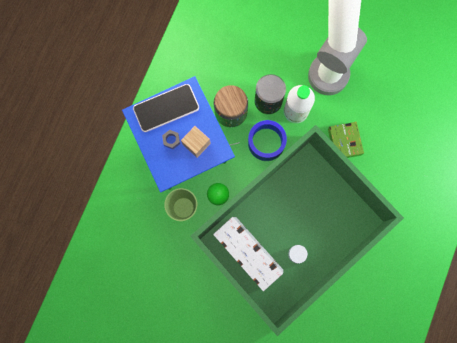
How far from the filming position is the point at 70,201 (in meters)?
2.039

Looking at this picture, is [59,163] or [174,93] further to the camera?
[59,163]

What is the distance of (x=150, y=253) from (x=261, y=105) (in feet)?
1.532

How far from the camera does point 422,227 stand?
1404 millimetres

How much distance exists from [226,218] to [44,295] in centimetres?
92.4

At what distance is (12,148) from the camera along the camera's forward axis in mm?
2075

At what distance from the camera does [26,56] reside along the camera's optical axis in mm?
2138

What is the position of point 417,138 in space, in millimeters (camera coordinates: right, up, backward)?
(492, 85, -1444)

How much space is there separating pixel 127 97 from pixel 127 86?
42 mm

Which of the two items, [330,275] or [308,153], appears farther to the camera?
[308,153]

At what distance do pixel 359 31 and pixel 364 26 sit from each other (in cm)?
27.0

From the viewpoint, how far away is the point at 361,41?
1259 millimetres

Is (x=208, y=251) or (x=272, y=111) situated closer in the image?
(x=208, y=251)

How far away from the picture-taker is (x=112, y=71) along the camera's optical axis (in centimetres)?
212.4

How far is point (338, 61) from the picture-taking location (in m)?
1.251

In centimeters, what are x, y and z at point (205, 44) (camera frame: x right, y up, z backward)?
(-6.3, 34.2, -149.4)

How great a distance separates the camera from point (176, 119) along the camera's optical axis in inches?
52.43
